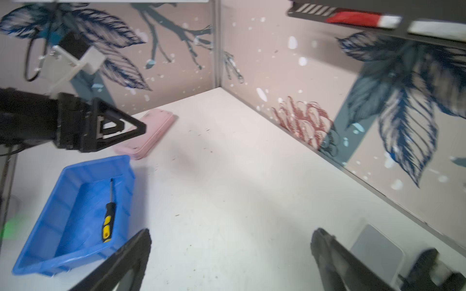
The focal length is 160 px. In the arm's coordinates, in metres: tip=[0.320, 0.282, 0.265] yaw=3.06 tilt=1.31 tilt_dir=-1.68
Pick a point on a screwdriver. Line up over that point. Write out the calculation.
Screwdriver: pixel (107, 227)
Spot straight below the gripper: below the image
Offset right in the image ≈ -0.215 m
Offset up in the image ≈ 0.093 m
Image right, in the arm's axes = (cos(yaw), sin(yaw)) = (cos(3.06), sin(3.06)) = (-0.997, 0.082)
Image up, in the arm's axes = (-sin(yaw), cos(yaw)) = (-0.082, -0.997)
Move = offset right * image right + offset up * image up = -0.215 * (-0.997, 0.082) + 0.093 * (-0.082, -0.997) = (0.207, -0.110) m
New position = tip + move = (0.320, 0.282) + (0.207, -0.110) = (0.527, 0.172) m
Distance to move = sqrt(0.207^2 + (-0.110)^2) = 0.234 m
Lined up already (within 0.02 m)? 0.234 >= 0.02, so no
